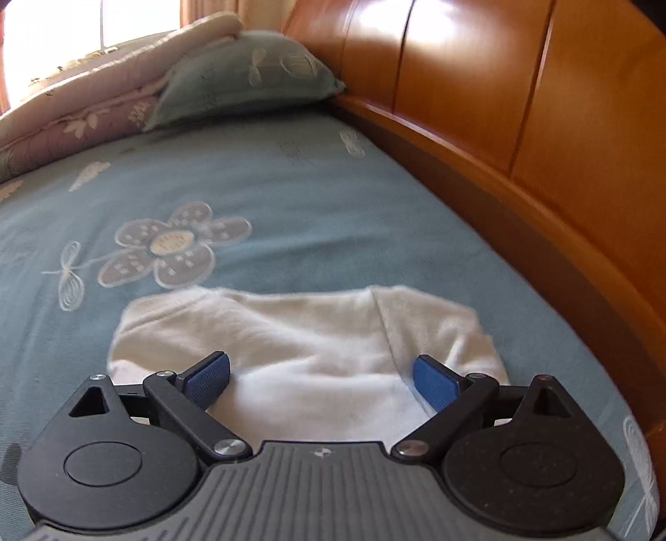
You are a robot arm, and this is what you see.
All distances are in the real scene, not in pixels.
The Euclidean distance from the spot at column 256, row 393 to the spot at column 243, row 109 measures 64.9 cm.
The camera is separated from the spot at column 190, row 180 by 37.9 cm.
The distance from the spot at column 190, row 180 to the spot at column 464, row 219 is 35.2 cm.
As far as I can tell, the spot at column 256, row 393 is 12.2 cm from the camera.
